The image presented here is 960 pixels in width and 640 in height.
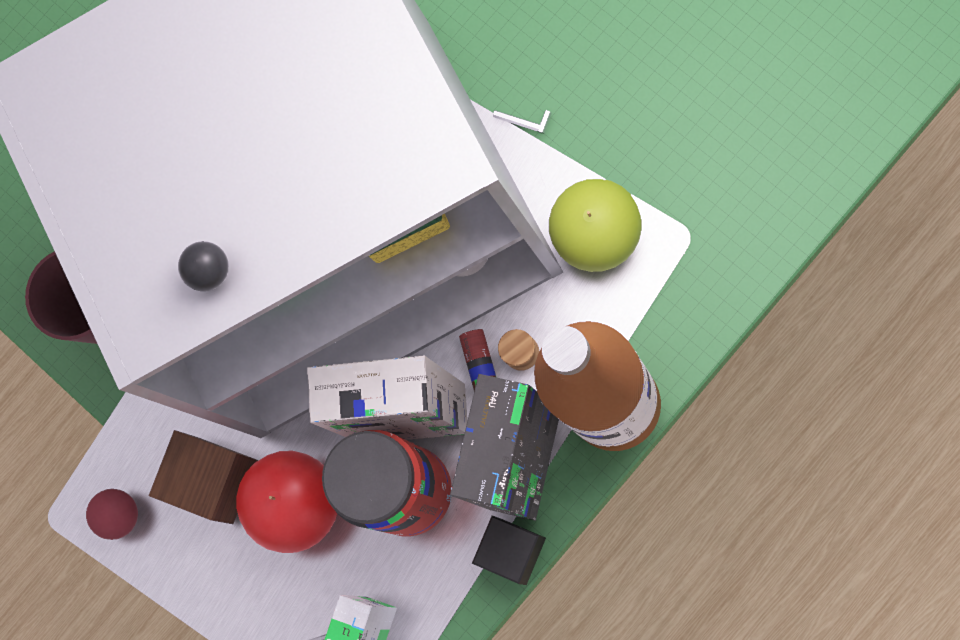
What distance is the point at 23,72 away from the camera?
4.116 ft

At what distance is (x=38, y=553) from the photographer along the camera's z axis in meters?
2.529

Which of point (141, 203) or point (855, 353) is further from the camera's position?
point (855, 353)

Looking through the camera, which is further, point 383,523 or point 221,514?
point 221,514

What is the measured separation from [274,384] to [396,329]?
4.49 inches

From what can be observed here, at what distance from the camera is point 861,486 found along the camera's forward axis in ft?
7.668

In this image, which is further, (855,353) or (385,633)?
(855,353)

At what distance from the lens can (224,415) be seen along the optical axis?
1.391m

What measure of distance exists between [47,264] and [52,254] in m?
0.011

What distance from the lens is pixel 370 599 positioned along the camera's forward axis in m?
1.450

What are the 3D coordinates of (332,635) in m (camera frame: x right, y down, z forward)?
(-0.114, 0.244, 1.379)

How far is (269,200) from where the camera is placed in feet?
3.953

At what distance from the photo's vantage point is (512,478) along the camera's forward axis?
4.309ft

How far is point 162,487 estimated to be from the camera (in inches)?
57.34

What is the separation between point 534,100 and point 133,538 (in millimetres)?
505

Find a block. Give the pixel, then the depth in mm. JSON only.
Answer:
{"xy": [508, 550], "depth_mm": 1412}

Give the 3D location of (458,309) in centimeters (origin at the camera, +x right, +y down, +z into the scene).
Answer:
(-1.8, -0.9, 148.6)

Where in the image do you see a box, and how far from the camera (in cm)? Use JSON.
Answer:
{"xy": [388, 398], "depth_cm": 132.9}

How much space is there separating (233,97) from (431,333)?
0.337 meters
